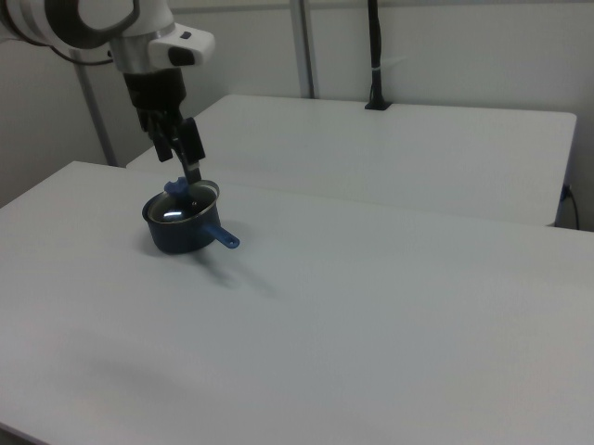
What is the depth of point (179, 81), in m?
0.755
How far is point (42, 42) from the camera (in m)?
0.641
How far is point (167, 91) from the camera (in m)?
0.742
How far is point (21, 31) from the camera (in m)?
0.636
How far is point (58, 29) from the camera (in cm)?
59.8
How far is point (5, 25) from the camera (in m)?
0.647
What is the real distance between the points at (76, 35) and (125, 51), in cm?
9.4
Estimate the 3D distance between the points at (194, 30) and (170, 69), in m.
0.061
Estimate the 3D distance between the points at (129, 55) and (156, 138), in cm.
17.4
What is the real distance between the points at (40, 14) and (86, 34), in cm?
4.8
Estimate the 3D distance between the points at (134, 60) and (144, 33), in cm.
3.6
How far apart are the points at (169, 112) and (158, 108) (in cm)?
1.6
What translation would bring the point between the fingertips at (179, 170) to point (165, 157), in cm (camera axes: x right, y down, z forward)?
-2.7, -2.3, 2.6
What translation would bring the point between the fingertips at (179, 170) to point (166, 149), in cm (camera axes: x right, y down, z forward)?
-2.4, -3.4, 2.1
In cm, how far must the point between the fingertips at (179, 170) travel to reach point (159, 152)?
4.7
